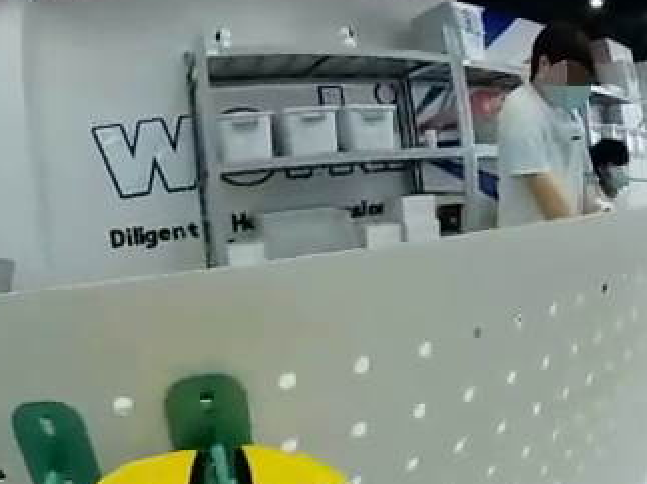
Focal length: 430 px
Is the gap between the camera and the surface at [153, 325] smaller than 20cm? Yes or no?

yes

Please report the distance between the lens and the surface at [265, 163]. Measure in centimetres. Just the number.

198.1

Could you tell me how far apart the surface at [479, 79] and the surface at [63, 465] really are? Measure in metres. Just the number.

3.041

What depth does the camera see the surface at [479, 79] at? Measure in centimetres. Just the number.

263.9

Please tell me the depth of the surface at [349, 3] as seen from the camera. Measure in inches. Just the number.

106.3

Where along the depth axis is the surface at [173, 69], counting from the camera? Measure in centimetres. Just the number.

229.7

